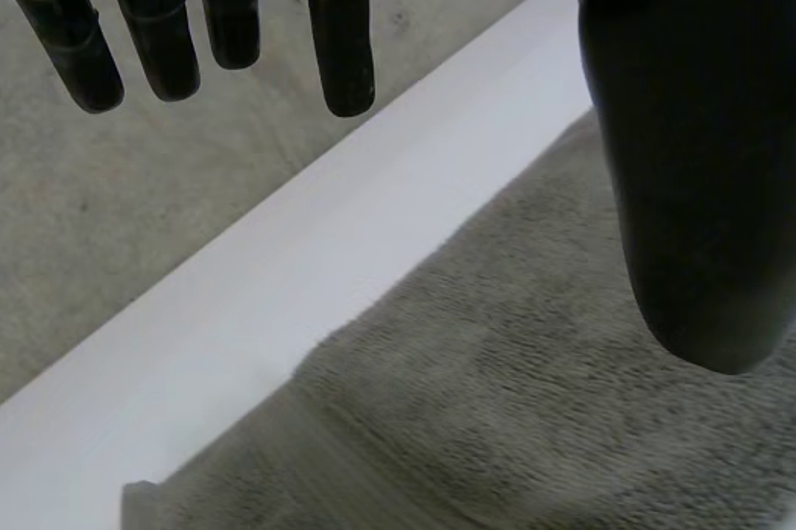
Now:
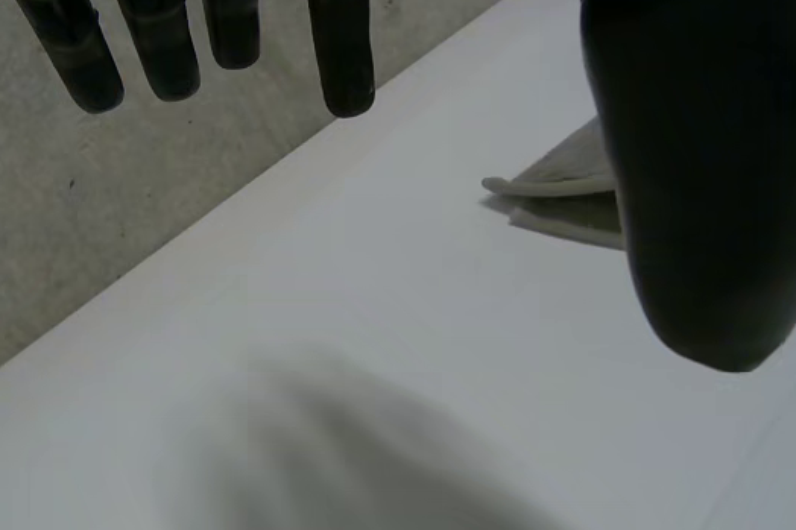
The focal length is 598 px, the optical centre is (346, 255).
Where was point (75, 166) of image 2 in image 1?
[86, 188]
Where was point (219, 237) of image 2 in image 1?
[233, 257]
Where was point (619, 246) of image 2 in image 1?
hidden
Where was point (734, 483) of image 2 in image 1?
out of view
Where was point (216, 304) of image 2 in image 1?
[234, 327]
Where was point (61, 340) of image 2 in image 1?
[75, 366]
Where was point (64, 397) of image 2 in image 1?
[80, 425]
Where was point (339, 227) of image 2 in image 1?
[358, 245]
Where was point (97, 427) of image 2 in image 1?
[116, 457]
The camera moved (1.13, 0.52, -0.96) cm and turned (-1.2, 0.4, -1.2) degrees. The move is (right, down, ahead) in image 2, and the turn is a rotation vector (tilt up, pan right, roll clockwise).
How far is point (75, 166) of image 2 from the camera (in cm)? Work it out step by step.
In image 1: (86, 188)
Lens distortion: small
Without the rotation = (86, 188) rotated by (1.2, -0.4, 1.2) degrees = (82, 170)
Parallax in x = 82 − 75 = 7 px, too small to triangulate
Depth ≈ 55.7 cm
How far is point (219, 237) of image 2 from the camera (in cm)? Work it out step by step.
In image 1: (233, 257)
Lens distortion: small
Without the rotation = (233, 257) rotated by (1.2, -0.4, 1.2) degrees = (229, 242)
Parallax in x = 229 − 219 = 10 px
Pixels from centre = 229 − 346 = -117 px
Depth = (focal length × move right − pixels from centre × move ahead) ÷ parallax = (598 × 1.13 − (-117) × (-0.96)) ÷ 10 = (675.74 − 112.32) ÷ 10 = 563.42 ÷ 10 = 56.3 cm
